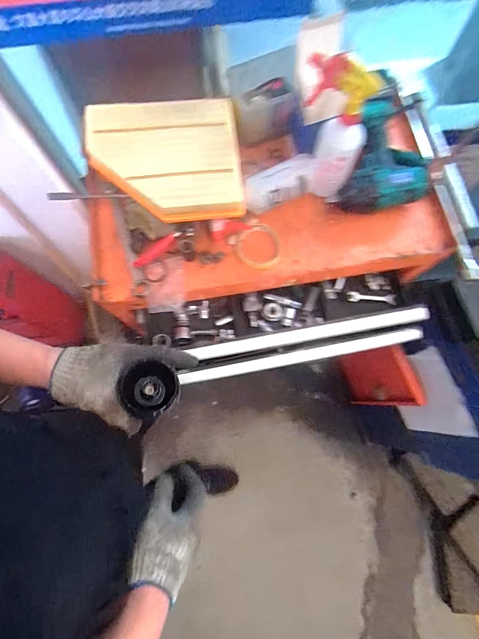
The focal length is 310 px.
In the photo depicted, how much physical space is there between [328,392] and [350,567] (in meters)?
0.756

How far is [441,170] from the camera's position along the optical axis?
2.021 ft

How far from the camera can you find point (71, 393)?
36.9 cm

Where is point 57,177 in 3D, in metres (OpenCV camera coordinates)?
(-0.502, -0.392, 0.851)

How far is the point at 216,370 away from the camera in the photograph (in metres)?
0.689

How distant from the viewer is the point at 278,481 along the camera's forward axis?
1.495m

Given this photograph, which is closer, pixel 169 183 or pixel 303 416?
pixel 169 183

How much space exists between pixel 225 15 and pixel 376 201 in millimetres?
435

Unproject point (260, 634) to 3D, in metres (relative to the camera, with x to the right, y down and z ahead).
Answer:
(0.093, 1.375, 1.348)

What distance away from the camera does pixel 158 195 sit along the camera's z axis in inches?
21.02

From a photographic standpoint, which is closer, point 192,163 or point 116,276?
point 192,163

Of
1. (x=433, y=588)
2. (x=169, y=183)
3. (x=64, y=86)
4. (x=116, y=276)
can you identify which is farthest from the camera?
(x=433, y=588)

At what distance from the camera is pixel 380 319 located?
65.7cm

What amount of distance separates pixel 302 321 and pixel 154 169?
41.8cm

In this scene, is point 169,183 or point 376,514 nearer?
point 169,183

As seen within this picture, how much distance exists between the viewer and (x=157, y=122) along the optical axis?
574 millimetres

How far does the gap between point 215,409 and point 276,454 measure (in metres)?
0.369

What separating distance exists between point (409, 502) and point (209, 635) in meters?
1.058

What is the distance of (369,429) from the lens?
1.376 metres

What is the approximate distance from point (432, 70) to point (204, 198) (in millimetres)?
1375

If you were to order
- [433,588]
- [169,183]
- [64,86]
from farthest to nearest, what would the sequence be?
[433,588] > [64,86] > [169,183]

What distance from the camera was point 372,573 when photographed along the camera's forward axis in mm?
1311

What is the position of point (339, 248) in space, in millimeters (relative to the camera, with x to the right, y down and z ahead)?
(194, -137, 596)
